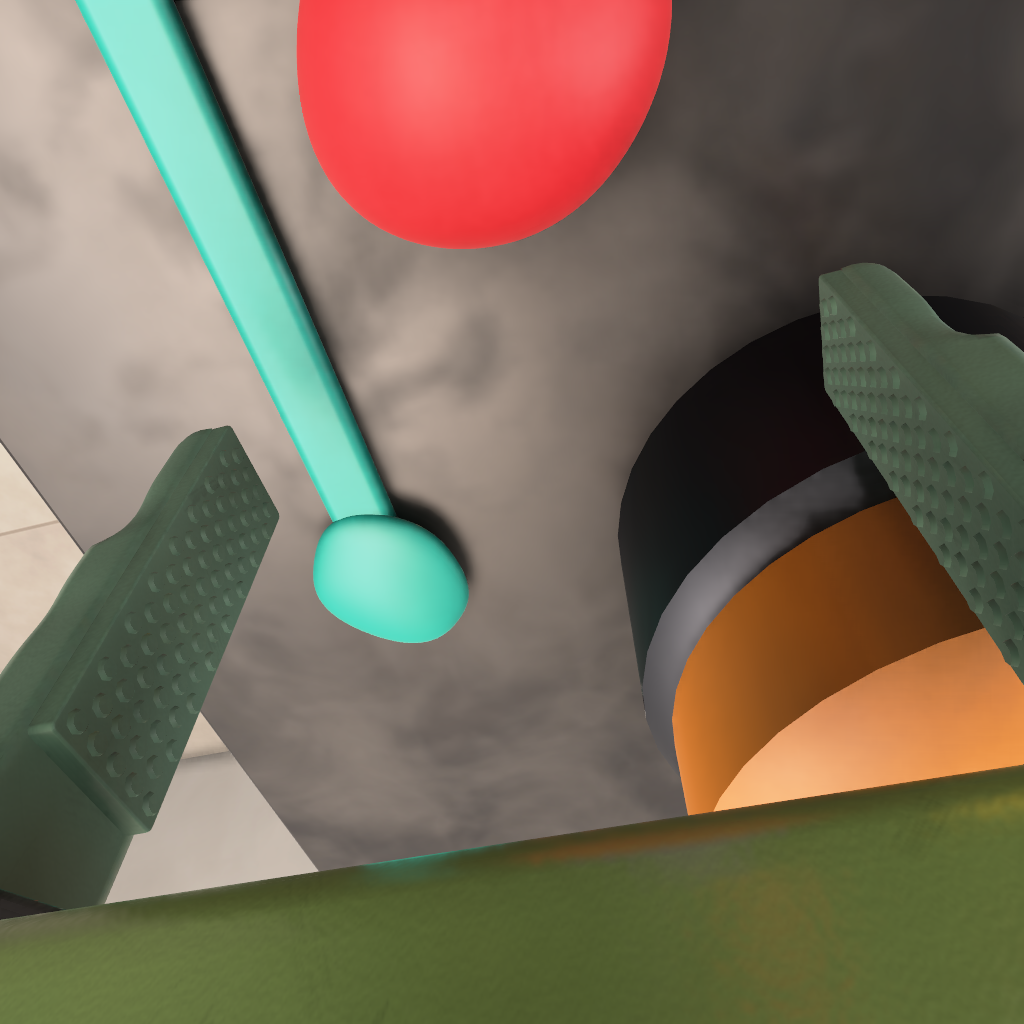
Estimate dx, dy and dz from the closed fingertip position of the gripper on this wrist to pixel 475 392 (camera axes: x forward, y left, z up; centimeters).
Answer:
(4.1, 1.0, 0.9)

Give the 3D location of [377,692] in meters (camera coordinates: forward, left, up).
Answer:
(0.246, 0.041, -0.055)

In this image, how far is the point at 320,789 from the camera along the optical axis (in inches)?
10.84

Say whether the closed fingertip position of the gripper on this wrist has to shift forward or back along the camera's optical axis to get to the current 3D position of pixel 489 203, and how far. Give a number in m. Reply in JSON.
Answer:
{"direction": "back", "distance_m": 0.031}

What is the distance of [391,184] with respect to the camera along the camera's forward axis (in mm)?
114

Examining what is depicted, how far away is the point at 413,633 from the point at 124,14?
0.484 feet

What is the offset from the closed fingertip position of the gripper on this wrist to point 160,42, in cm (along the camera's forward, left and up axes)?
(-0.5, 6.3, 6.3)

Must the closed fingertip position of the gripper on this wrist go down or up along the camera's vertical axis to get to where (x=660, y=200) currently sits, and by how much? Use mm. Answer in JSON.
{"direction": "up", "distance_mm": 44}

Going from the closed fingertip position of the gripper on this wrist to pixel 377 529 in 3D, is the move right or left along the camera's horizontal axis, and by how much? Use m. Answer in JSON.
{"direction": "left", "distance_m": 0.035}

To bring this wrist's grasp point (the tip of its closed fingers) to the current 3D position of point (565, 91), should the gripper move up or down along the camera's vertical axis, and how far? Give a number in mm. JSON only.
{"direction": "up", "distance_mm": 36}

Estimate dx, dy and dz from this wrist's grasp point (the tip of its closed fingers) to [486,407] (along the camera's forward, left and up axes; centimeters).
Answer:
(4.3, 0.8, 0.6)

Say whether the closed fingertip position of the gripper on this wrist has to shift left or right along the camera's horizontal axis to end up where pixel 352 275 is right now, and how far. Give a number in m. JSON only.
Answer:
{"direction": "left", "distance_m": 0.036}

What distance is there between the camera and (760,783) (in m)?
0.122

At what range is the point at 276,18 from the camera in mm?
143

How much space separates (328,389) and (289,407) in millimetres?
10

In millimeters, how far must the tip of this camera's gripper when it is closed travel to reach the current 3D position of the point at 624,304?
44

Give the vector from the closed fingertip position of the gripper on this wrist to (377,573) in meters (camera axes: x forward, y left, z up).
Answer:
(0.059, 0.036, -0.034)

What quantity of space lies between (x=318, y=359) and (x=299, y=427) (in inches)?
0.71

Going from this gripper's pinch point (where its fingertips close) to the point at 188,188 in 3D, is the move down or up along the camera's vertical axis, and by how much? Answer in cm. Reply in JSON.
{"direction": "up", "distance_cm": 4.3}

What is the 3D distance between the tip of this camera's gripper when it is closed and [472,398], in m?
0.044
